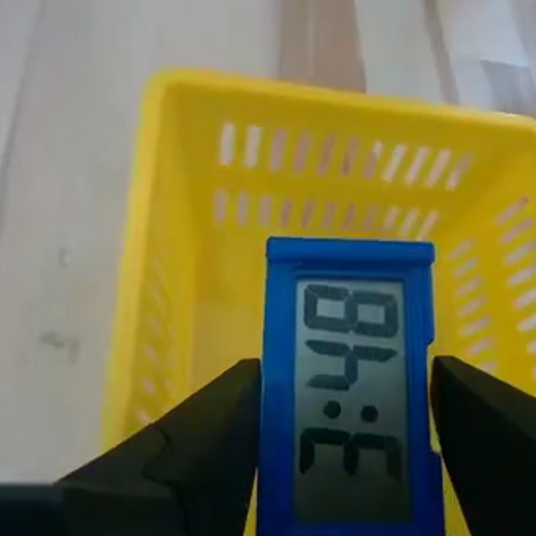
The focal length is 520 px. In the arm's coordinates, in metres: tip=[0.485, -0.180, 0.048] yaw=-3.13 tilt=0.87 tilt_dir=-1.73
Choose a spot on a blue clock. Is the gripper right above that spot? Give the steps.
Blue clock: at (351, 397)
Where the gripper would land: (353, 380)
Gap right in the picture ≈ -0.004 m
Gap up in the picture ≈ -0.007 m
Picture right, in the arm's axes = (cos(yaw), sin(yaw)) = (cos(-3.13), sin(-3.13)) = (-1.000, -0.012)
Picture up, in the arm's axes = (-sin(yaw), cos(yaw)) = (0.012, -1.000)
Move = gap right × picture right + gap up × picture up = -0.004 × (-1.000, -0.012) + (-0.007) × (0.012, -1.000) = (0.004, 0.007) m
Target = tip + move = (0.485, -0.180) + (0.004, 0.007) = (0.489, -0.173) m
Distance to move = √(0.004² + 0.007²) = 0.008 m
Lined up (within 0.02 m)? 0.008 < 0.02, so yes
